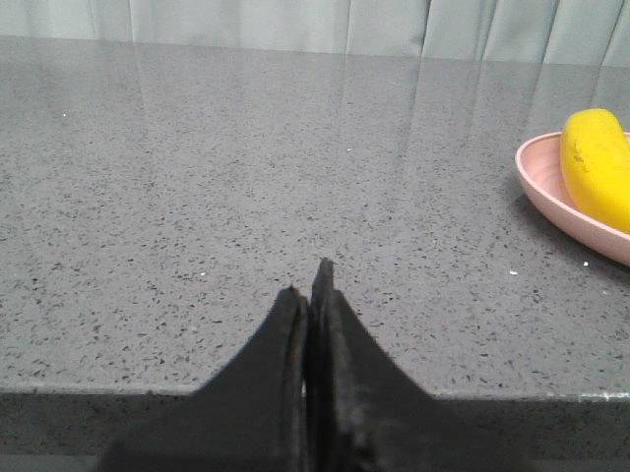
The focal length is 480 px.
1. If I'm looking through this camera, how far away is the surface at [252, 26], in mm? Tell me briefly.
The camera sees the surface at [252, 26] at a depth of 712 mm.
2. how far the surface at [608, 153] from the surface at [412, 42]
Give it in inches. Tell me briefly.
The 3D distance between the surface at [608, 153] and the surface at [412, 42] comes to 19.6 in.
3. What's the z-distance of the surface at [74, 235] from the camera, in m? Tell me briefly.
In this image, the depth of the surface at [74, 235] is roughly 0.262 m.
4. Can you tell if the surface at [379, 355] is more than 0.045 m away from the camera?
yes
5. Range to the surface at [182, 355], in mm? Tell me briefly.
From the lens, the surface at [182, 355] is about 191 mm away.
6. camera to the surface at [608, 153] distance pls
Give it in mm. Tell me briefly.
Looking through the camera, the surface at [608, 153] is about 285 mm away.
